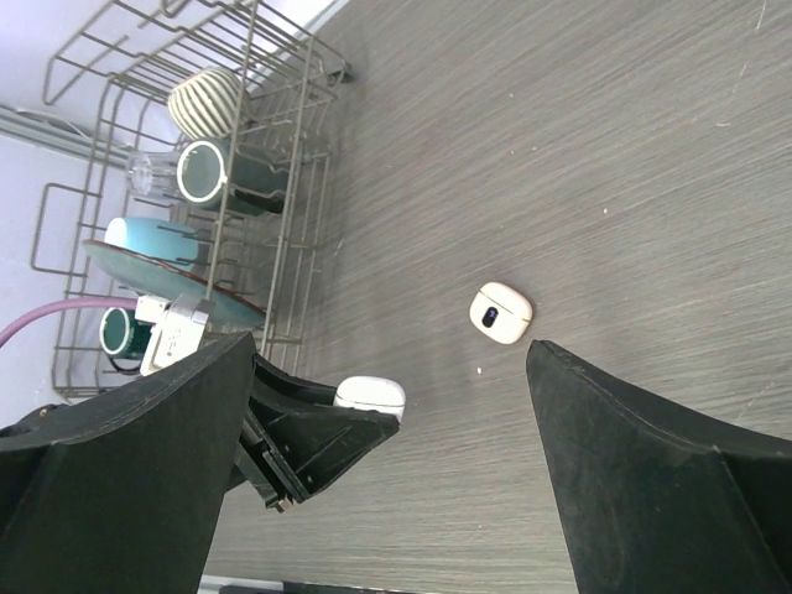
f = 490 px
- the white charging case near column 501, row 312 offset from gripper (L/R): 8.9 cm to the right.
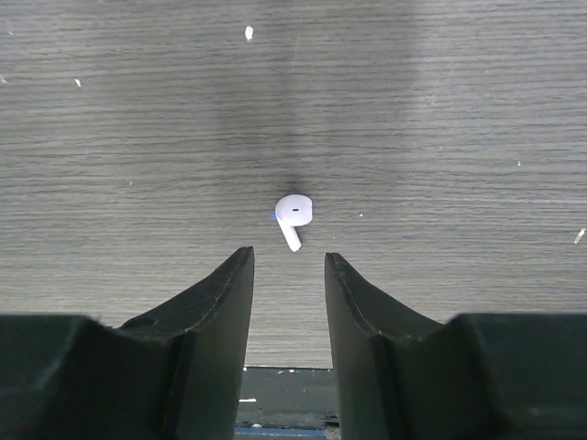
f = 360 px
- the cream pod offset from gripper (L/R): 0.3 cm to the right.
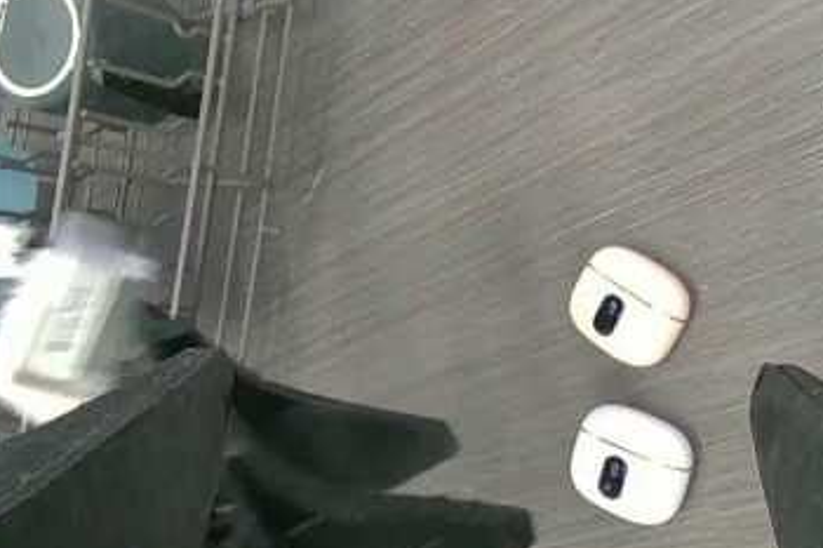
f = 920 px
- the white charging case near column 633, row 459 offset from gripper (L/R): 5.6 cm to the right.
